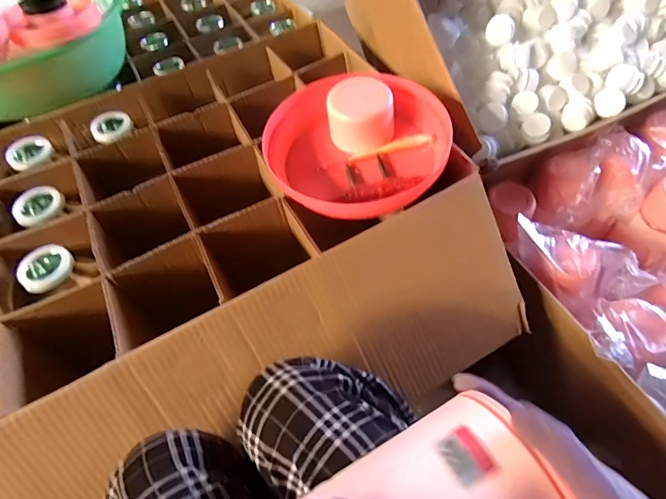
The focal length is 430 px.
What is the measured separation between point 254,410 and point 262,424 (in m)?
0.01

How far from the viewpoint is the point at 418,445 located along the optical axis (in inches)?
10.62

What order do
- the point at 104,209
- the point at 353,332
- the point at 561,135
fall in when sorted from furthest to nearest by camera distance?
the point at 561,135 → the point at 104,209 → the point at 353,332

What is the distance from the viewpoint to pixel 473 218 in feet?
1.69

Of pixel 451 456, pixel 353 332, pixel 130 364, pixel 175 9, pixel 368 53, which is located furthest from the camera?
pixel 175 9

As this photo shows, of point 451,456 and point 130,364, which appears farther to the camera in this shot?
point 130,364

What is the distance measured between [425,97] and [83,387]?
51.3cm

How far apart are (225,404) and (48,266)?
271mm

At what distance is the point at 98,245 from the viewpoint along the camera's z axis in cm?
53.4

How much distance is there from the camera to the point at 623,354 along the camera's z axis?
0.53 metres

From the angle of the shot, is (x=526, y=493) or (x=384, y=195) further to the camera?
(x=384, y=195)

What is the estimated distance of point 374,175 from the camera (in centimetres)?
54.4

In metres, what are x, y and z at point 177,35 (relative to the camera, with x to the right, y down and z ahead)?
(-0.313, -0.434, 0.897)

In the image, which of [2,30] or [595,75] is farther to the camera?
[595,75]

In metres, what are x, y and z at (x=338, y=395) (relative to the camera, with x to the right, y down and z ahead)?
(0.006, 0.128, 0.377)

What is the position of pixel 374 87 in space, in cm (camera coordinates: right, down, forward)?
(5.3, -20.4, 53.9)

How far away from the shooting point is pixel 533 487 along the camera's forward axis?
0.23 metres

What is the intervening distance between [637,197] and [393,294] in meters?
0.55

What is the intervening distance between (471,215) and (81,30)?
0.63 metres

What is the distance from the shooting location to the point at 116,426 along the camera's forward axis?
1.479ft

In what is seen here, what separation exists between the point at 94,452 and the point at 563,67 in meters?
0.83

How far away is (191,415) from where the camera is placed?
18.43 inches

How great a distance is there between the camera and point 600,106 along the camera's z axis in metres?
0.67
